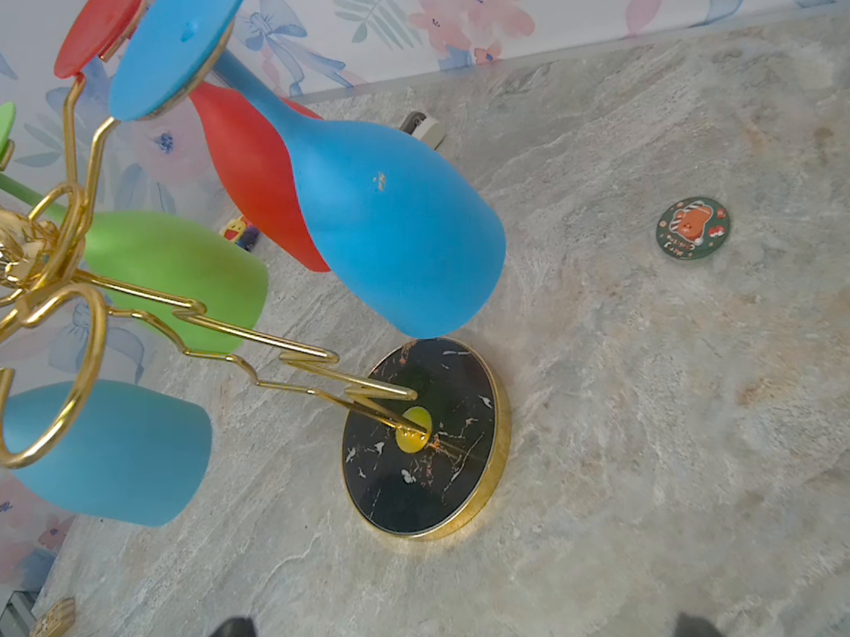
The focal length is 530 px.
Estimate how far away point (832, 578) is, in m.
0.282
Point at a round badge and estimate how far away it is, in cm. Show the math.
Location: (693, 230)
Edge pixels: (688, 198), (698, 258)
Apparent span = √((698 - 688)² + (258 - 198)²) = 61 px
Physical span ≈ 4.6 cm
Depth = focal length × physical span / apparent span = 530 × 4.6 / 61 = 40.0 cm
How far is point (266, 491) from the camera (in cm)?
52.3
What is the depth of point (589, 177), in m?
0.459
